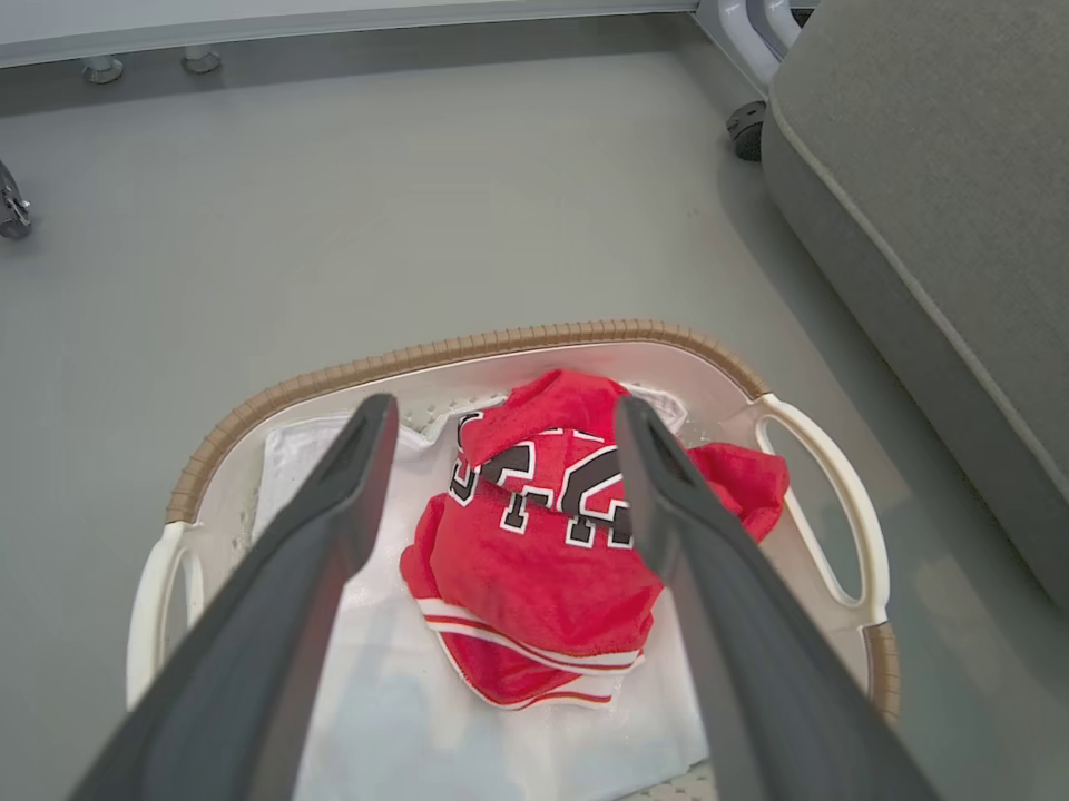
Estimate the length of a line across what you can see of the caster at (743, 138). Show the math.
Real size ≈ 5.7 cm
Edge pixels: (741, 158), (747, 104)
Size in the image = √((747 - 741)² + (158 - 104)²) = 54 px
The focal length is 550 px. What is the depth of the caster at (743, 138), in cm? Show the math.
Distance = focal length · real size / size in the image = 550 · 5.7 / 54 = 58.1 cm
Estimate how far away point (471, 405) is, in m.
0.301
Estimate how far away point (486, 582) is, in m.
0.265
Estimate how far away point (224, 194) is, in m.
0.479
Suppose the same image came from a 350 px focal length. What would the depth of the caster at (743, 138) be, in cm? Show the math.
Distance = focal length · real size / size in the image = 350 · 5.7 / 54 = 36.9 cm
